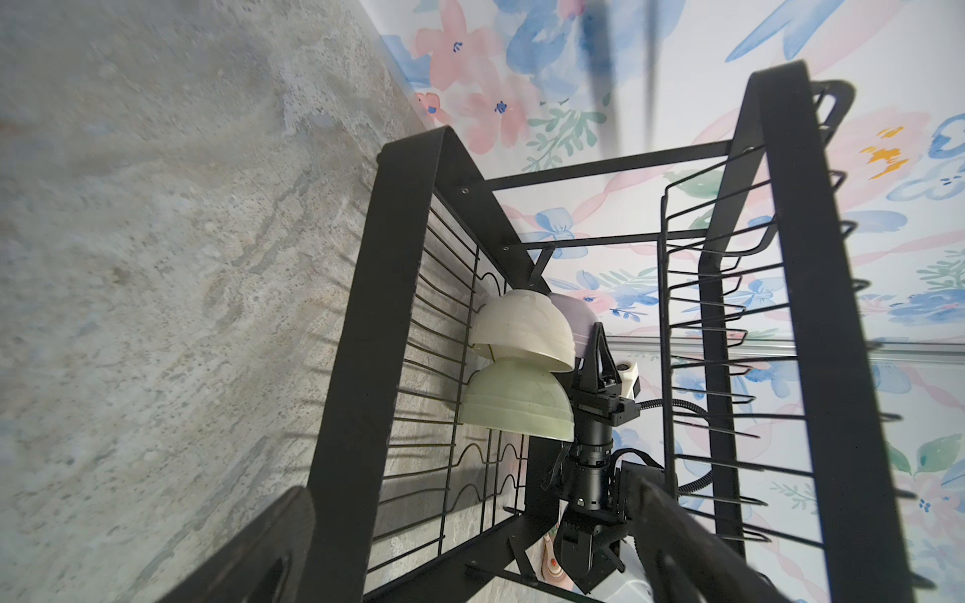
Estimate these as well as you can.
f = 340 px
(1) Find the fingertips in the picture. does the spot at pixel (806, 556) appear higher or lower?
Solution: Lower
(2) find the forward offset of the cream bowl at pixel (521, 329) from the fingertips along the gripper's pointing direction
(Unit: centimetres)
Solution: 19.9
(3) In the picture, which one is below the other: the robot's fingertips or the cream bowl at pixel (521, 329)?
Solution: The robot's fingertips
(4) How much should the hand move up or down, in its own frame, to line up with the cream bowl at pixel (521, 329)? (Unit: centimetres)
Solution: down 6.6
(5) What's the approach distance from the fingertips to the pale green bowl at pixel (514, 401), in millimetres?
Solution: 160
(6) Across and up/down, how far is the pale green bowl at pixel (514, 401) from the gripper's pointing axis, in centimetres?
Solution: right 3.3 / down 10.9
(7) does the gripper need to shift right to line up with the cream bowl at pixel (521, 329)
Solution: Yep
